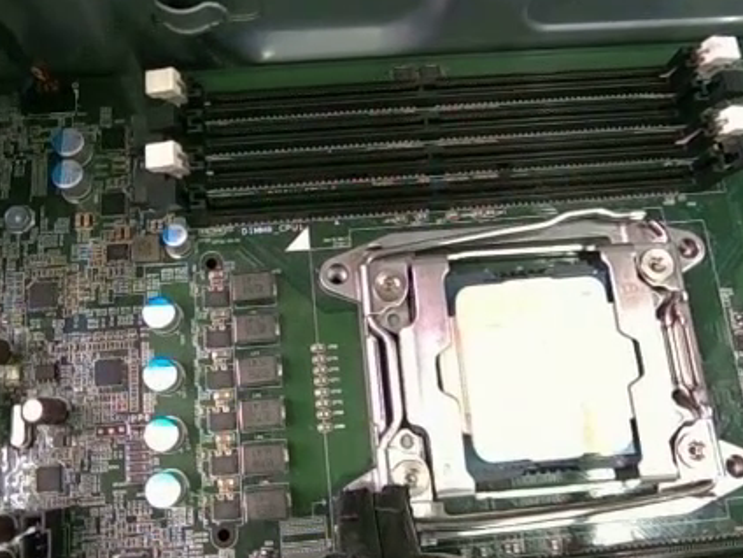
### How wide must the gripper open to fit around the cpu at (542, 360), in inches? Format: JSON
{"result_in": 1.9}

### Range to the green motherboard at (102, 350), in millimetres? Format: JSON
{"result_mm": 173}

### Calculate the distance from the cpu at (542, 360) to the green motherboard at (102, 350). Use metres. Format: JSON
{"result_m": 0.108}

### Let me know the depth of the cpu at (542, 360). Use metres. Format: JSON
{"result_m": 0.168}

